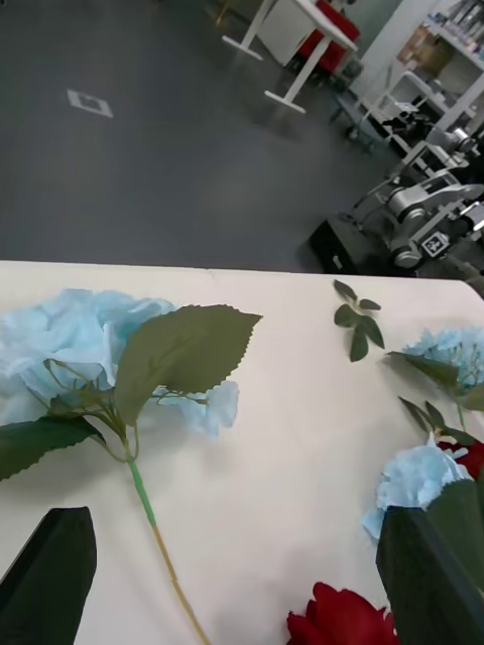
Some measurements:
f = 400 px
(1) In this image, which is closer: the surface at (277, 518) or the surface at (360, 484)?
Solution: the surface at (277, 518)
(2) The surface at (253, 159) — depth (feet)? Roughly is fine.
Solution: approx. 9 ft
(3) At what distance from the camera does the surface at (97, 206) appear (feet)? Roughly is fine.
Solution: approx. 5 ft
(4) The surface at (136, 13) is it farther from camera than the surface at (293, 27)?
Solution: no
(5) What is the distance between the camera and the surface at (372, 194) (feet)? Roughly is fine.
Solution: approx. 12 ft
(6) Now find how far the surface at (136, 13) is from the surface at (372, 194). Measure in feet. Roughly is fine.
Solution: approx. 9 ft
